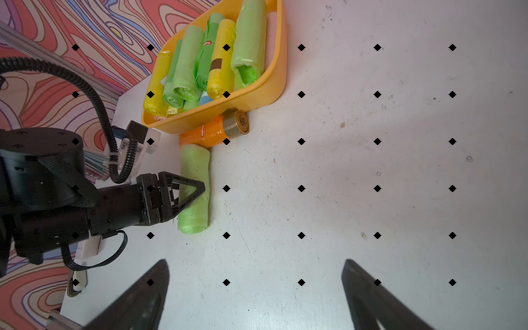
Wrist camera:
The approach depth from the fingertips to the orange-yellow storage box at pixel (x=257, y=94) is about 0.249 m.
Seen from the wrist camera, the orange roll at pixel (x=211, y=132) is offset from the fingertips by 0.085 m to the left.
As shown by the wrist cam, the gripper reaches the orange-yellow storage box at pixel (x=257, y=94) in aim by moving up.
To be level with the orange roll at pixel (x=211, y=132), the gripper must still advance 0.272 m.
